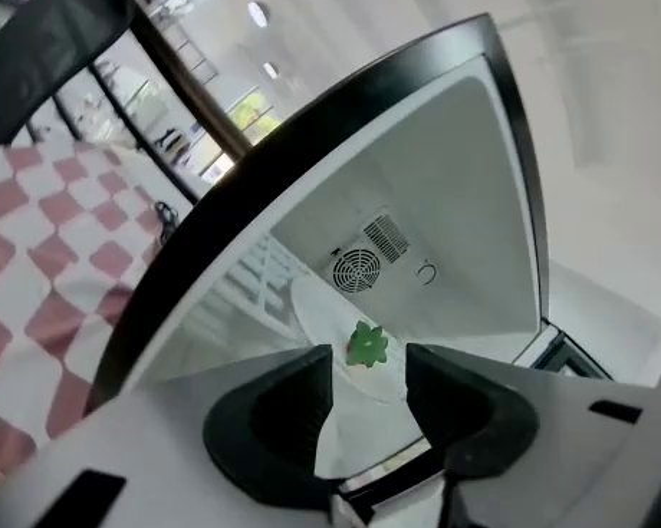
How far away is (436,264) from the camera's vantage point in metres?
0.39

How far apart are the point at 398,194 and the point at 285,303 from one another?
0.23 m

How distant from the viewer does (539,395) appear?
0.04 meters

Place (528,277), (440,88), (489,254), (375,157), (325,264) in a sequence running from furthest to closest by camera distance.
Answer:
(325,264)
(375,157)
(489,254)
(528,277)
(440,88)

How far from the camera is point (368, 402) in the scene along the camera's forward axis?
1.228 feet

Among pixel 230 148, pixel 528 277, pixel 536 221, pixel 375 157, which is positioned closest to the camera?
pixel 536 221

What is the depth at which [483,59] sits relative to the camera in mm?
65

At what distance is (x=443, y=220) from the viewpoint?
0.25m

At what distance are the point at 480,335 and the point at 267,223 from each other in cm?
36.6

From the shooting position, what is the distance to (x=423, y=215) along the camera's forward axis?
0.29 meters

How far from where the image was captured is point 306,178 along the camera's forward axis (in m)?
0.09

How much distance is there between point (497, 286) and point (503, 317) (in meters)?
0.09

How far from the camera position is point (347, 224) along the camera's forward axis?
317mm

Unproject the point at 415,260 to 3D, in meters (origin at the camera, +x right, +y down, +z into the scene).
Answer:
(0.155, -0.005, 0.374)

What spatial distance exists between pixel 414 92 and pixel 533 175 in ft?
0.36

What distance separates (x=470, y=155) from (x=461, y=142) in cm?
1.2

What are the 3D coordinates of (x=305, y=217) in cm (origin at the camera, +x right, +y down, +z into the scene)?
(-3.6, -6.5, 30.2)

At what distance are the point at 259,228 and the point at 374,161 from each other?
0.800 feet

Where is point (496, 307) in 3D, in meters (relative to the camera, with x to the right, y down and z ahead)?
(0.271, 0.080, 0.294)

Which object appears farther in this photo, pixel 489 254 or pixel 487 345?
pixel 487 345

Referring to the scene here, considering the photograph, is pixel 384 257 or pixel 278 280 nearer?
pixel 278 280

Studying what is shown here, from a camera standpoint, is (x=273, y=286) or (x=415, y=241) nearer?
(x=273, y=286)

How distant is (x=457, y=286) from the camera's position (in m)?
0.37
